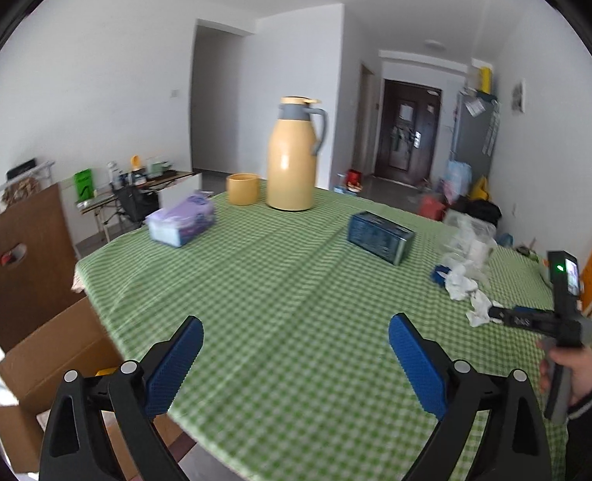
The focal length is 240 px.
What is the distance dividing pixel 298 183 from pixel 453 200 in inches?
94.87

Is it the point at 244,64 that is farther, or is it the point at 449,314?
the point at 244,64

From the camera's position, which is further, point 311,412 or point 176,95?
point 176,95

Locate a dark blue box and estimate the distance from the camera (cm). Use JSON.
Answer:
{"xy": [379, 237], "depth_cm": 44.8}

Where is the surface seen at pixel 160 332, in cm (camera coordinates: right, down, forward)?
(-17.9, 12.0, 26.2)

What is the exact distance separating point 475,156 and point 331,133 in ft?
6.11

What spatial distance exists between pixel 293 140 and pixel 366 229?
28.8 cm

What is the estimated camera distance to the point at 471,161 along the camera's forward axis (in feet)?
7.39

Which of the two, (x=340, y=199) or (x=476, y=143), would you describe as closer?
(x=340, y=199)

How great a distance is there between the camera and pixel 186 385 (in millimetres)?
206

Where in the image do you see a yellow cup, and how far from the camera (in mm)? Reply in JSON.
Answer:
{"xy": [242, 189], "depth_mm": 651}

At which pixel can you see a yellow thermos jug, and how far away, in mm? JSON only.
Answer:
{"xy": [294, 157], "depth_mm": 580}

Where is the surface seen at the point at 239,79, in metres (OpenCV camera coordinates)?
(-0.849, -2.444, 2.937)

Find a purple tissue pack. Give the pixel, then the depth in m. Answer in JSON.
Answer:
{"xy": [182, 221], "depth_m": 0.440}

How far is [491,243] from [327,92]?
2.70m

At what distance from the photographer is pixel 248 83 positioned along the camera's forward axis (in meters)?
2.90

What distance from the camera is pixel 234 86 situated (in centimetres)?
302.0

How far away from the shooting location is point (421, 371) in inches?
2.78

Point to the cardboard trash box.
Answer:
[54,355]

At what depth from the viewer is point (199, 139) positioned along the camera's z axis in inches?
147.76

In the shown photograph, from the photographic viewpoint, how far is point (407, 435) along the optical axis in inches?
6.38

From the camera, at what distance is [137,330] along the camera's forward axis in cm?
25.7
